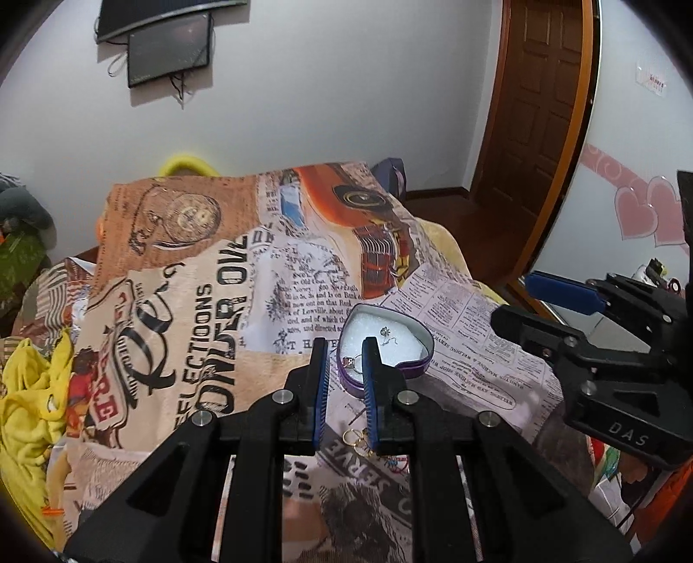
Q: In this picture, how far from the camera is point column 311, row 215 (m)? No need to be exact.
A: 0.60 metres
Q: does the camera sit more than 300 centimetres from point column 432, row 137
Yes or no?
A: no
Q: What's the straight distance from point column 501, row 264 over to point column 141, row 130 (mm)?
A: 2078 millimetres
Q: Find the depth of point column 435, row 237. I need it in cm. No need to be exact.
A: 56 centimetres
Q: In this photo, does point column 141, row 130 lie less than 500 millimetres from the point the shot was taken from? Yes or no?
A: no
